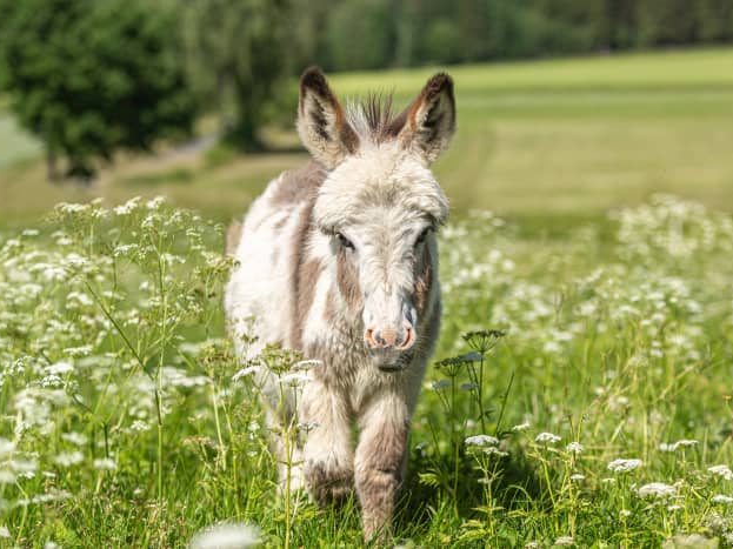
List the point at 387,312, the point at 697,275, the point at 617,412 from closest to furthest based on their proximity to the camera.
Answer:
1. the point at 387,312
2. the point at 617,412
3. the point at 697,275

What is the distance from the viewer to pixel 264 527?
423 centimetres

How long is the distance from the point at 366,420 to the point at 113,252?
150 cm

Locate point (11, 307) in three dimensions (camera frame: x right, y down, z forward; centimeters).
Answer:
(-226, 21, 599)

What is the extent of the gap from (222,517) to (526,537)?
141 cm

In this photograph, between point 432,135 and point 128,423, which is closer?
point 432,135

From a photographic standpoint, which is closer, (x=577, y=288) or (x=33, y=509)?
(x=33, y=509)

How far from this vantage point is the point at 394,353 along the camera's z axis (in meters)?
4.00

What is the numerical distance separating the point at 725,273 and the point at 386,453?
1070 centimetres

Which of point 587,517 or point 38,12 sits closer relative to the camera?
point 587,517

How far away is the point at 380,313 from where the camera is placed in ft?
13.0

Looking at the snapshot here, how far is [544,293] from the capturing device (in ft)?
35.0

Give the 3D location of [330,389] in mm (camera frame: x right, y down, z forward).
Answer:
(-183, 578, 4730)

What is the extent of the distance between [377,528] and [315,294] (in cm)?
121

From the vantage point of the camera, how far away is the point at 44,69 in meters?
54.9

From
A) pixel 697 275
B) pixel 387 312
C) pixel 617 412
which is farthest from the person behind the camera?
pixel 697 275

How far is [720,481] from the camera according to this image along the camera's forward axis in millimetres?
5106

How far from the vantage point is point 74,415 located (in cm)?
607

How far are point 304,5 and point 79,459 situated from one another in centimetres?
6350

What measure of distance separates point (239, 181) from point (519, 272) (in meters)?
39.4

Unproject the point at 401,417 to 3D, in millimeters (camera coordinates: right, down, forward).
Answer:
(177, 718, 4723)

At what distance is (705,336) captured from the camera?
880cm

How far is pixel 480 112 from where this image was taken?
3021 inches
